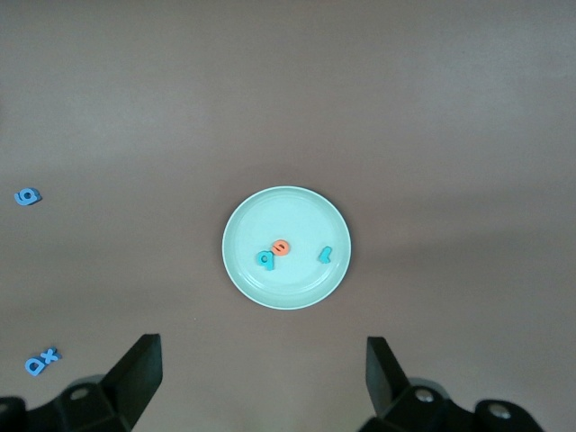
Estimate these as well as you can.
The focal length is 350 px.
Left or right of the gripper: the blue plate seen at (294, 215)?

right

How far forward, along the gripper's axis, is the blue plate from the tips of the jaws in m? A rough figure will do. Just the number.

0.39

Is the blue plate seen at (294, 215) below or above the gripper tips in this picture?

above

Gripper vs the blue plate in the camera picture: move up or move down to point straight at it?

up

